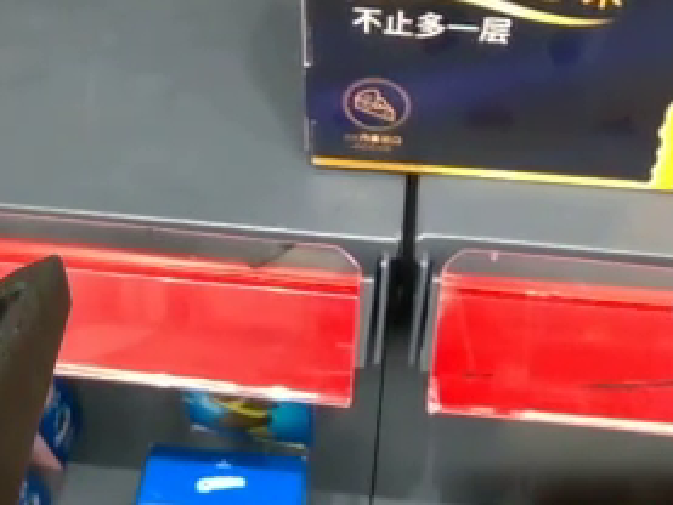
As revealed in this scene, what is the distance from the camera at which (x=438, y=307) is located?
0.203 meters

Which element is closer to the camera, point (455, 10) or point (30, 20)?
point (455, 10)

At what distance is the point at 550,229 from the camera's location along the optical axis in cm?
20.6

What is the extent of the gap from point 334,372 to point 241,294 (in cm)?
3.4

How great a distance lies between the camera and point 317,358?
0.713 feet

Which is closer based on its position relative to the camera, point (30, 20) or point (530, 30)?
point (530, 30)

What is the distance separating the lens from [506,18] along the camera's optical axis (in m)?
0.180

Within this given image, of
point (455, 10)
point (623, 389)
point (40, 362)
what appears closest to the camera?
point (40, 362)

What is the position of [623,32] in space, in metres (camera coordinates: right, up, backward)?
(0.063, 0.048, -0.180)

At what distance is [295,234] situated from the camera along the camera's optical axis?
0.677ft

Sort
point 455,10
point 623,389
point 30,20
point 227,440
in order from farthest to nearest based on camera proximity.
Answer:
point 227,440, point 30,20, point 623,389, point 455,10

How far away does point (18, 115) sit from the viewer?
23.4cm

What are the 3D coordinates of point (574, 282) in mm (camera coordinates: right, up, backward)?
(59, -8, -198)

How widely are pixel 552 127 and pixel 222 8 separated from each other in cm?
12.2

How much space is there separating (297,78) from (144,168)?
2.23 inches

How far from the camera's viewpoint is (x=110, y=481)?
57.5 centimetres

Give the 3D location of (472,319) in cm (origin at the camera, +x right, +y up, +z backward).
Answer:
(3.5, -1.8, -20.4)

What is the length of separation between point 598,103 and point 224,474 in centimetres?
33.3

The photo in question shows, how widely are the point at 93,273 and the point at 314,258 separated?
2.38 inches

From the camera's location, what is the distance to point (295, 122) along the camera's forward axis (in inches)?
9.16

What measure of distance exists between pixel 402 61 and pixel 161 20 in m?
0.105

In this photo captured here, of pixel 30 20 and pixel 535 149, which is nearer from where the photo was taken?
pixel 535 149

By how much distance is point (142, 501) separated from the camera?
0.446 metres
